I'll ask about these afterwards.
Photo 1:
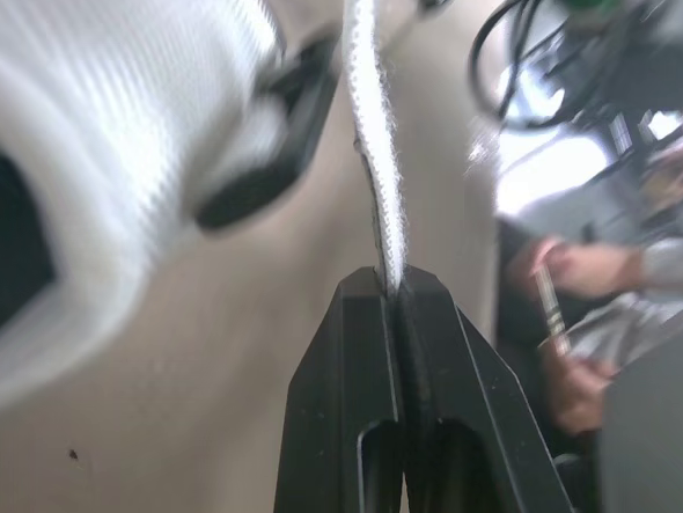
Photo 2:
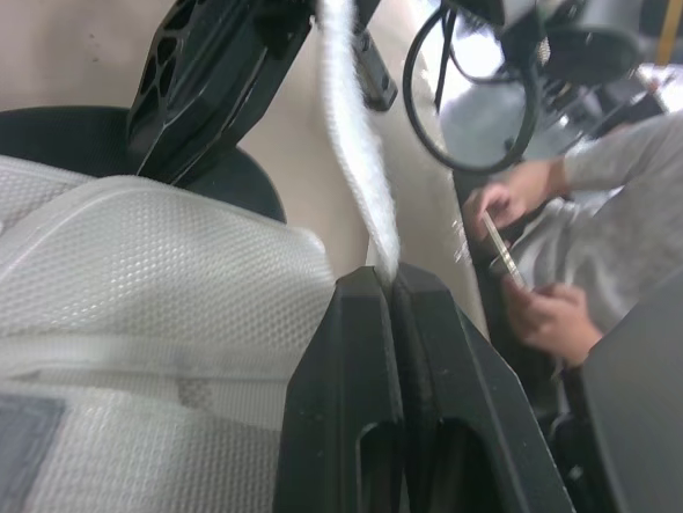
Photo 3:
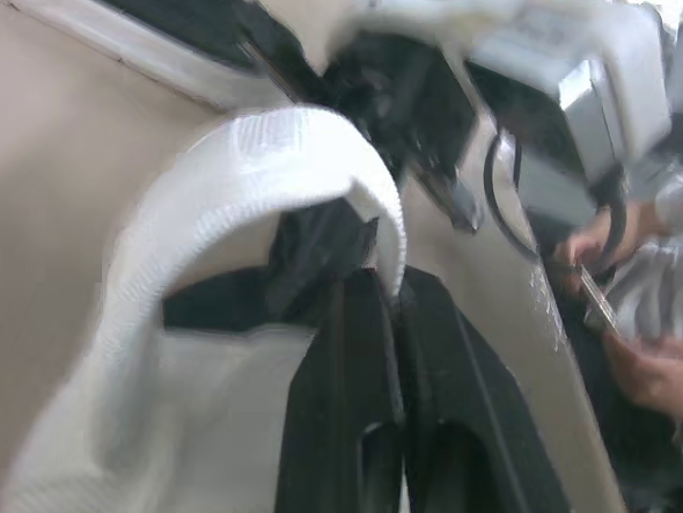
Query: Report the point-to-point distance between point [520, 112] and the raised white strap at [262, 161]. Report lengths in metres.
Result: 0.088
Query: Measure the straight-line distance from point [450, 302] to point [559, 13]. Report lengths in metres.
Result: 0.084
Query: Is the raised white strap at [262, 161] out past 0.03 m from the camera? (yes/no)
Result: Yes
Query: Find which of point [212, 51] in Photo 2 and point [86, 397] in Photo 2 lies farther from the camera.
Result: point [212, 51] in Photo 2
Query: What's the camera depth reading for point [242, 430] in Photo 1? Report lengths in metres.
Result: 0.112
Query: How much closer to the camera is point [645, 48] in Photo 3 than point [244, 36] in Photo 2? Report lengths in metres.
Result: 0.021
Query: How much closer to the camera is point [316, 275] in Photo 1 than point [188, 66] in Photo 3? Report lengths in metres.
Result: 0.063
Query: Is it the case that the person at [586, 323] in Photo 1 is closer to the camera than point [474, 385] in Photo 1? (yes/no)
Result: No
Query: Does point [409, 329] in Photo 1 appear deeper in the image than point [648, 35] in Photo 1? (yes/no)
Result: No
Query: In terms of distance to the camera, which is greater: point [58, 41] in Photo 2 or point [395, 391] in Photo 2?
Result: point [58, 41] in Photo 2
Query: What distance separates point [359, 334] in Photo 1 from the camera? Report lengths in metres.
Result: 0.069
